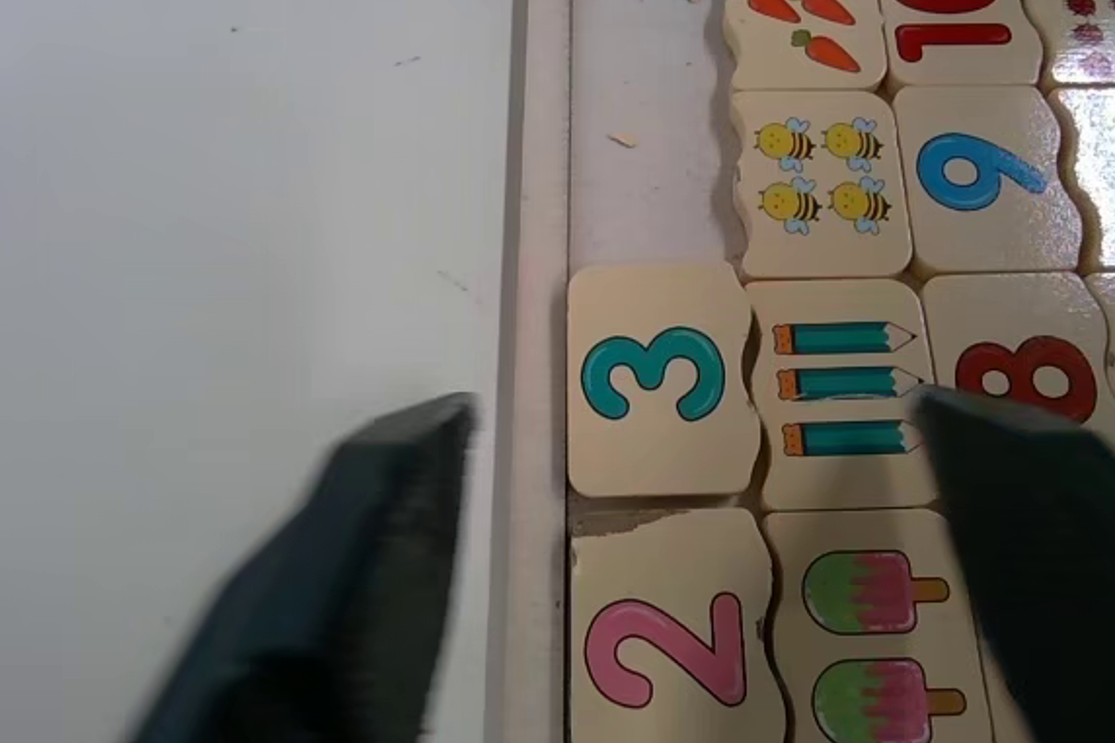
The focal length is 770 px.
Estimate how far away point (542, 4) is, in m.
0.14
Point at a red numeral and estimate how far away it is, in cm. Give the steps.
Position in the image: (1038, 353)
Edge pixels: (964, 350), (1096, 387)
Size in pixels = √((1096 - 964)² + (387 - 350)²) = 137 px
Real size ≈ 2.0 cm
Distance from the camera = focal length × real size / size in pixels = 770 × 2.0 / 137 = 11.2 cm
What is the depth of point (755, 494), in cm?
11.0
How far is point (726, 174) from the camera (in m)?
0.13
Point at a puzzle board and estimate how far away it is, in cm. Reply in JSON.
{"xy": [648, 203], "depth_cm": 12.9}
